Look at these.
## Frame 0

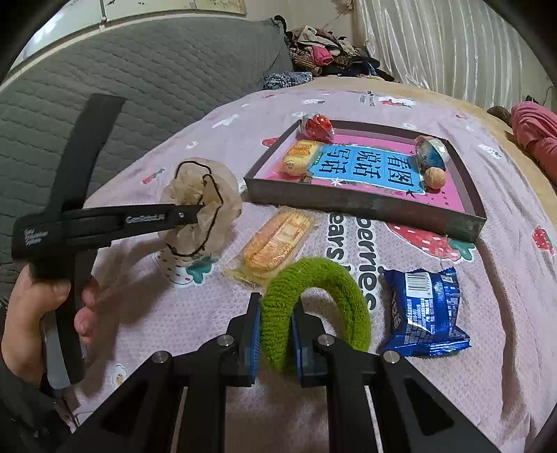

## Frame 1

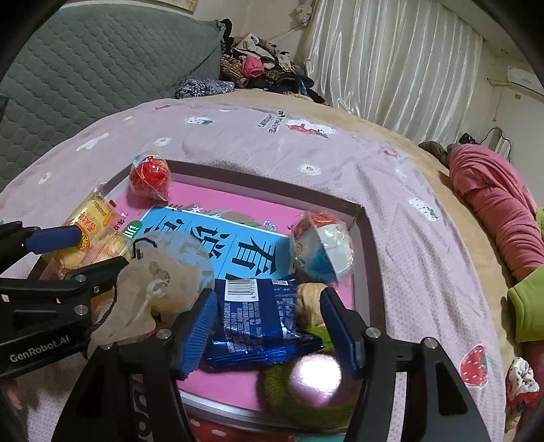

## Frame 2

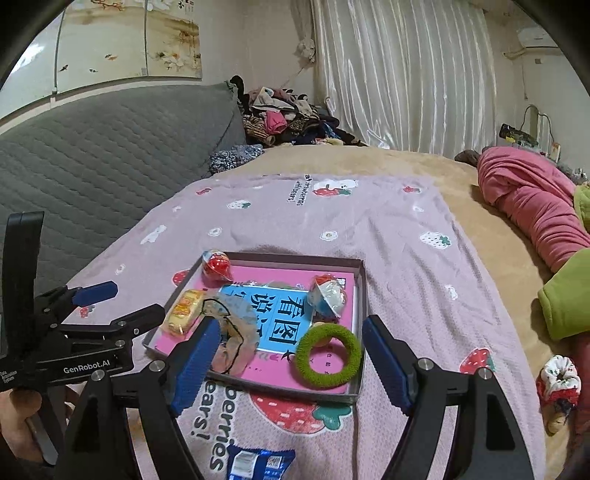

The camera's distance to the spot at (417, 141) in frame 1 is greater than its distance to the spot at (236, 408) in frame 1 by 182.8 centimetres.
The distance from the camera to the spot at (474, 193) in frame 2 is 65.3 centimetres.
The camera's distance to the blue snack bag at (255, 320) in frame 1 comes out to 11.9 centimetres.
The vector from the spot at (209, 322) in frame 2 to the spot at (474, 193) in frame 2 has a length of 97.5 centimetres.
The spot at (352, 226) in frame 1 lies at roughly 23.4 centimetres from the camera.
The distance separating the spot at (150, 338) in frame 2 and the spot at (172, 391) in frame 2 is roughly 29.0 centimetres.
